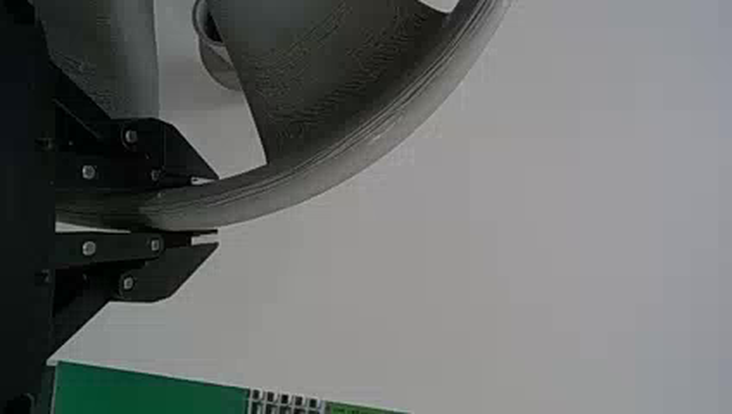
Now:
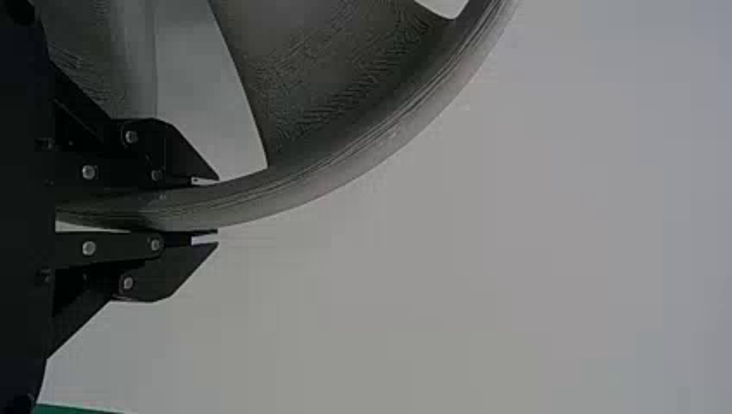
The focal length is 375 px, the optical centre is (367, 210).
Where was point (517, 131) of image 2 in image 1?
[451, 185]
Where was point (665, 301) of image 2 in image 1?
[552, 303]
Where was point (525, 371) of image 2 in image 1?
[456, 351]
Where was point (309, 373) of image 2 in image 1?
[305, 350]
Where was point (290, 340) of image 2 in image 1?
[292, 326]
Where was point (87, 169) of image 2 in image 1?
on the gripper
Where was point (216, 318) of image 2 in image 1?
[241, 310]
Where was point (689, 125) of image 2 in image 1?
[567, 183]
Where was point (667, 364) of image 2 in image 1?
[553, 347]
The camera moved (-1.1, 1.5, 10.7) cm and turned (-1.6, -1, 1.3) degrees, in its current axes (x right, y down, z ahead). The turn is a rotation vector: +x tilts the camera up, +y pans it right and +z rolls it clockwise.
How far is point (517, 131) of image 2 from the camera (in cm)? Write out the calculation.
In image 1: (451, 185)
Lens distortion: small
With the camera's turn undone = (451, 185) rotated by (1.6, 1, -1.3) degrees = (457, 172)
Shift in x = 457 - 517 = -60 px
Pixels from centre = 457 - 367 = 90 px
Depth = (focal length * move right - pixels from centre * move ahead) / shift = (375 * (-1.1) - 90 * 10.7) / (-60) = (-412.5 - 963) / (-60) = -1375.5 / (-60) = 22.9 cm
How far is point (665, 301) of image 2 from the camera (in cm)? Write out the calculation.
In image 1: (552, 303)
Lens distortion: small
With the camera's turn undone = (552, 303) rotated by (1.6, 1, -1.3) degrees = (561, 288)
Shift in x = 561 - 665 = -104 px
Pixels from centre = 561 - 367 = 194 px
Depth = (focal length * move right - pixels from centre * move ahead) / shift = (375 * (-1.1) - 194 * 10.7) / (-104) = (-412.5 - 2075.8) / (-104) = -2488.3 / (-104) = 23.9 cm
